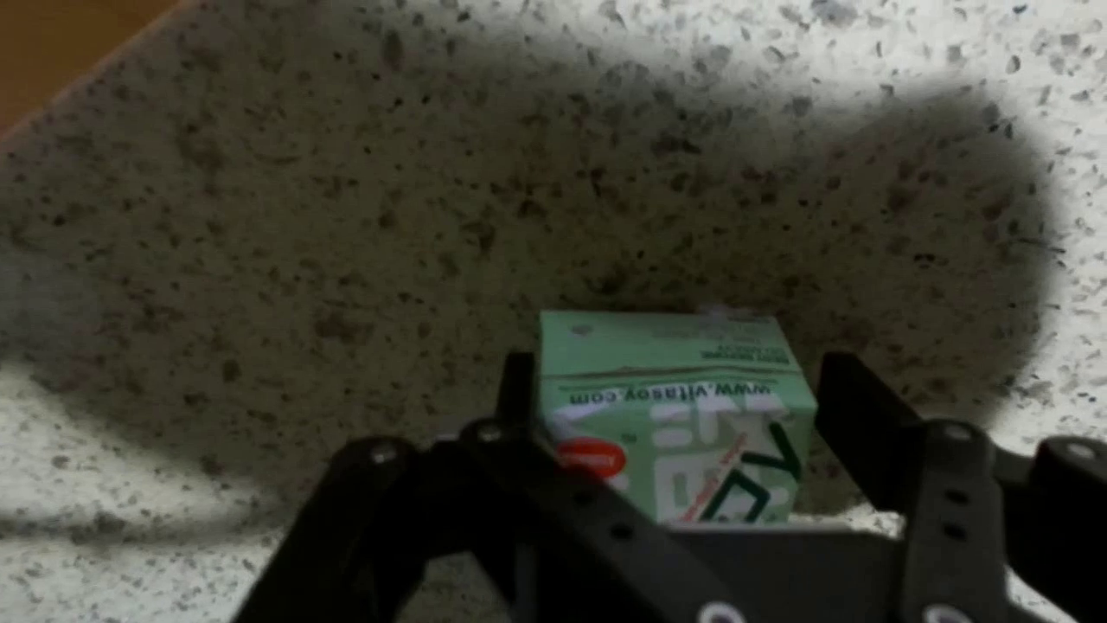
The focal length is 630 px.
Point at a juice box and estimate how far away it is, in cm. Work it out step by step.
Pixel: (678, 401)
Endpoints: (538, 414), (813, 420)
Span in the image = √((813 - 538)² + (420 - 414)²) = 275 px
True span ≈ 6.1 cm
Distance from the camera = focal length · true span / span in the image = 630 · 6.1 / 275 = 14.0 cm
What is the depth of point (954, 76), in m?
0.146
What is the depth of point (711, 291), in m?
0.174
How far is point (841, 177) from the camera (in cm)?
15.8
